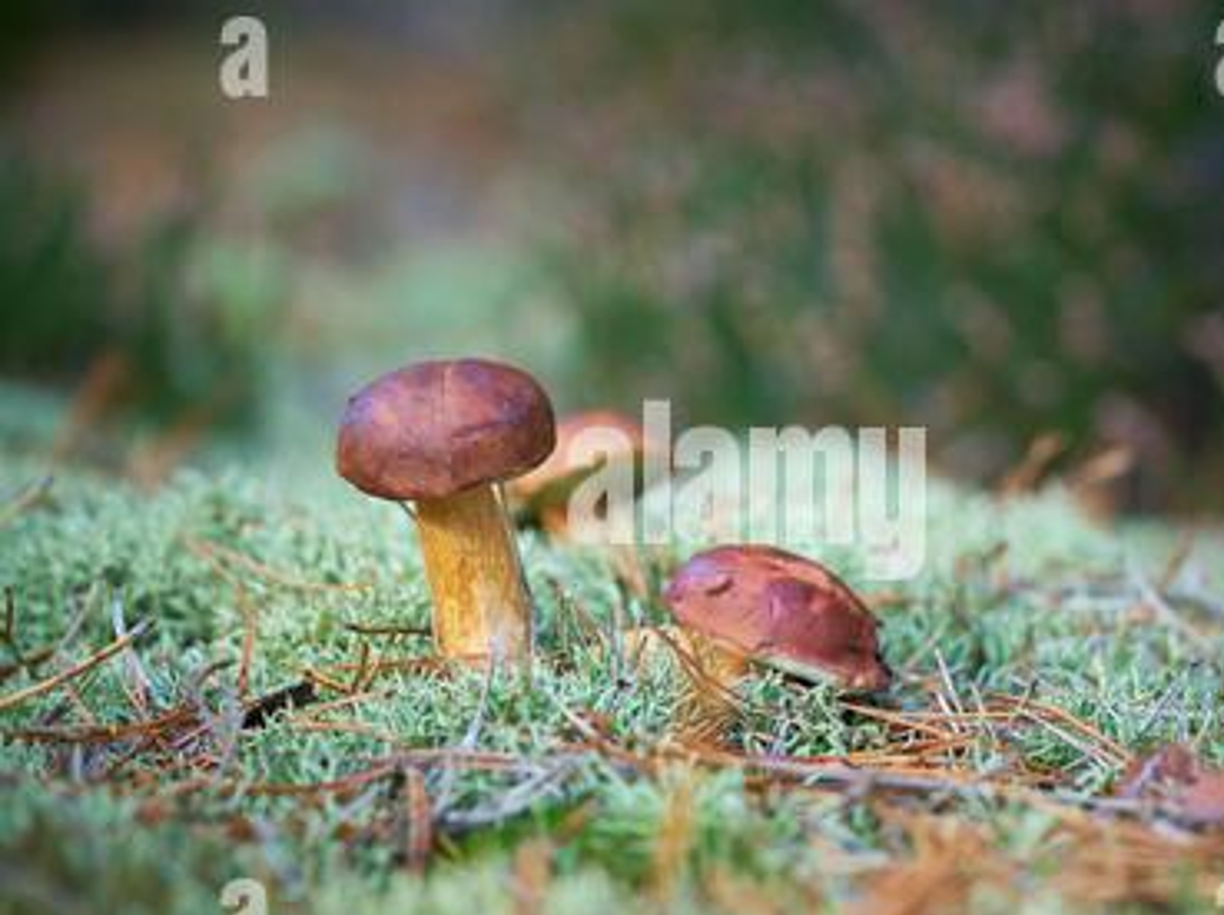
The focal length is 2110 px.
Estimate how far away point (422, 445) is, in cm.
56.0
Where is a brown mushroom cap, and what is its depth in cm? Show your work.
Location: (781, 614)
Endpoints: (678, 571), (890, 674)
Apparent size = √((890 - 678)² + (674 - 571)²) = 236 px
Actual size ≈ 6.4 cm
Depth = focal length · actual size / apparent size = 2110 · 6.4 / 236 = 57.2 cm
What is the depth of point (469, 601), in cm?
60.6
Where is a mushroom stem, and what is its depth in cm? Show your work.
Location: (476, 578)
Endpoints: (456, 495), (492, 658)
Apparent size = √((492 - 456)² + (658 - 495)²) = 167 px
Actual size ≈ 4.8 cm
Depth = focal length · actual size / apparent size = 2110 · 4.8 / 167 = 60.6 cm
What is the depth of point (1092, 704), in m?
0.594
